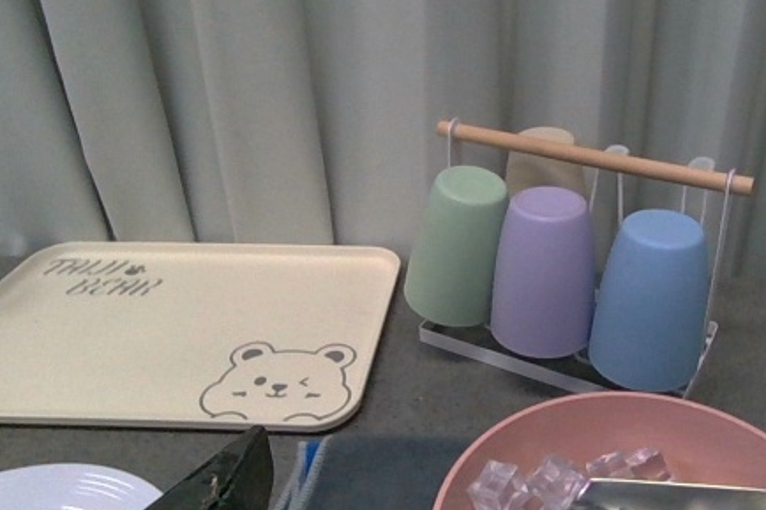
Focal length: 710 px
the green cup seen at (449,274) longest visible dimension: 121 mm.
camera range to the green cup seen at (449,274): 520 mm.
